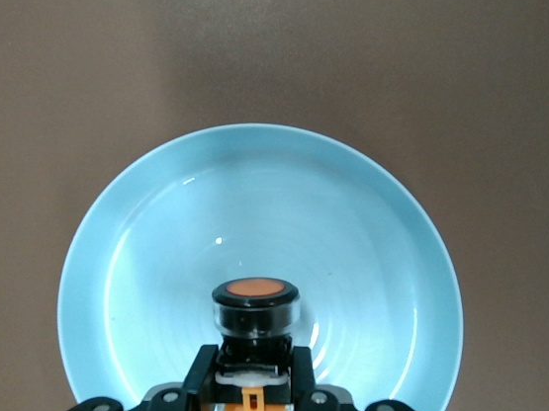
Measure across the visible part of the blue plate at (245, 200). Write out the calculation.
Real size ≈ 17.5 cm
Opposite edges: (66, 259), (455, 278)
Size in pixels = √((455 − 66)² + (278 − 259)²) = 389 px
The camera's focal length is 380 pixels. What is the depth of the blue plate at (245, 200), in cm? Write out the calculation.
Distance = focal length × real size / size in pixels = 380 × 17.5 / 389 = 17.1 cm
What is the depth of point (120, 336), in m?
0.19
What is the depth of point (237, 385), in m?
0.14
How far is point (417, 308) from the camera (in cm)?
17.7
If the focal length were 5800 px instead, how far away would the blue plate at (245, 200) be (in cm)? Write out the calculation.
Distance = focal length × real size / size in pixels = 5800 × 17.5 / 389 = 260.9 cm
